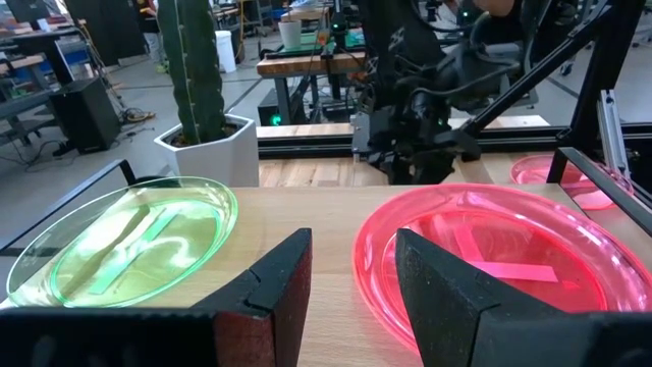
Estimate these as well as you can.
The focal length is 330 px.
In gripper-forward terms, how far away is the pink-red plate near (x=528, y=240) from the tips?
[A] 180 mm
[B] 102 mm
[B]
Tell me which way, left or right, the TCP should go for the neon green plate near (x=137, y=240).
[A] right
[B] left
[B]
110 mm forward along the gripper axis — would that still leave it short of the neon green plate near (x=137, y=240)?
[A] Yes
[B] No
[A]
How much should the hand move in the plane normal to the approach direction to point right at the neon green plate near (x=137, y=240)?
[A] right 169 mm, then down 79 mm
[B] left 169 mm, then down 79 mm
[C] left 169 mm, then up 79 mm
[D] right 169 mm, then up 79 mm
[B]
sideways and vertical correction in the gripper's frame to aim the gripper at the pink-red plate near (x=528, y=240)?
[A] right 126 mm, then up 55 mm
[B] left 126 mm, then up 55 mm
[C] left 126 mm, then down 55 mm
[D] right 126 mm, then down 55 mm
[D]
